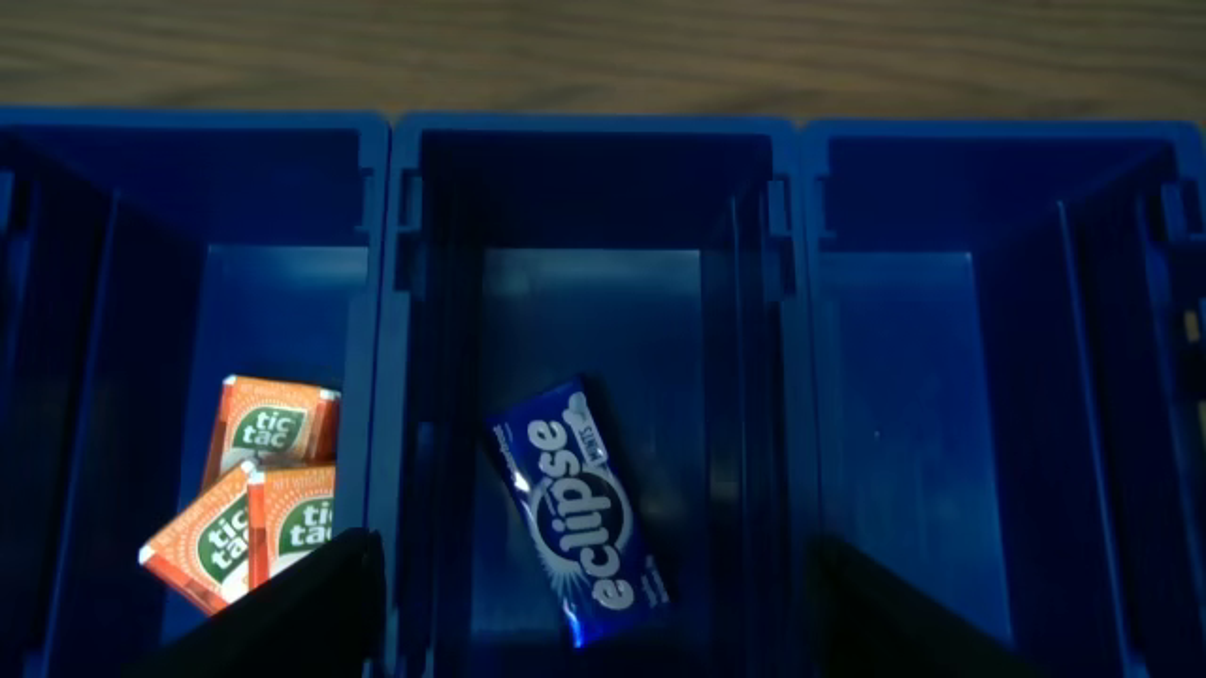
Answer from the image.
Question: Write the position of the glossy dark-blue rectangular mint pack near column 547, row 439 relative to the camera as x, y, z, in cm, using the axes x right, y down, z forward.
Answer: (-1.6, 2.9, 19.2)

